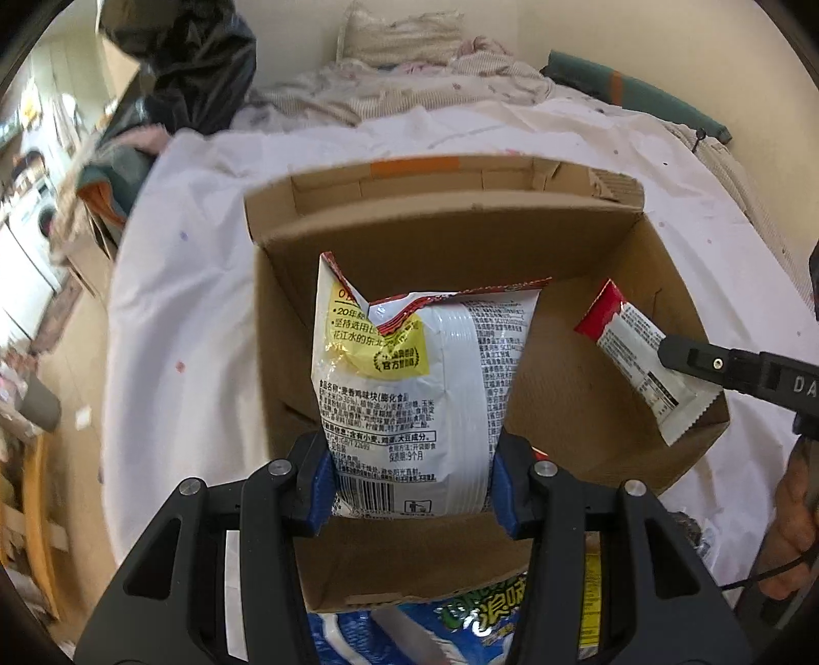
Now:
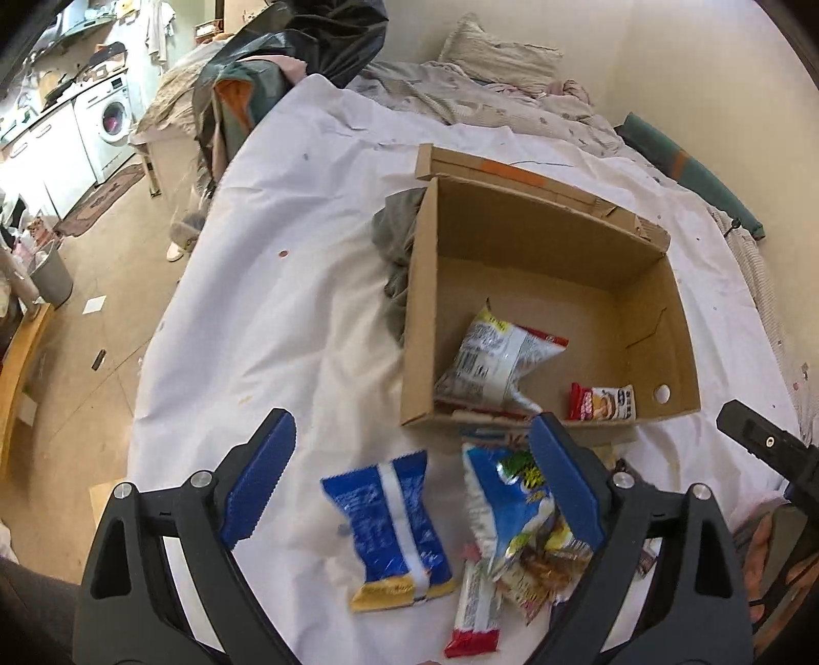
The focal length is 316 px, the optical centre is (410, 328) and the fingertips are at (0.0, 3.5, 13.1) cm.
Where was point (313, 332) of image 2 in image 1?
[228, 453]
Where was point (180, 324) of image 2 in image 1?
[116, 472]
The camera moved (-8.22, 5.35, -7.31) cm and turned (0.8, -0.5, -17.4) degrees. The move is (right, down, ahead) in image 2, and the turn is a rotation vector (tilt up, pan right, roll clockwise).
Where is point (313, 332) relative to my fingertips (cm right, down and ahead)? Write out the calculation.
Match in image 1: (228, 453)
Lens distortion: too large to triangulate
Depth ~ 28.8 cm
Right of the camera ~ -9.2 cm
Down from the camera ~ 0.4 cm
From the fingertips = (right, down, depth) - fingertips = (-9.2, 0.4, 28.8) - (0.0, 3.5, 13.1) = (-9.2, -3.1, 15.7) cm
Between the fingers? no
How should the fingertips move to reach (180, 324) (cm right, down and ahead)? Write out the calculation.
Match in image 1: (116, 472)
Lens distortion: too large to triangulate
Depth ~ 24.6 cm
Right of the camera ~ -22.2 cm
Down from the camera ~ -0.3 cm
From the fingertips = (right, down, depth) - fingertips = (-22.2, -0.3, 24.6) - (0.0, 3.5, 13.1) = (-22.2, -3.8, 11.5) cm
Between the fingers? no
